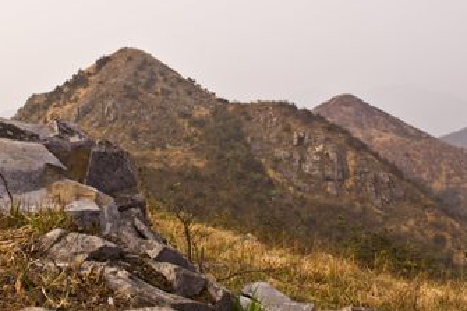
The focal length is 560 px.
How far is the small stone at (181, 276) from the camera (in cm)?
303.7
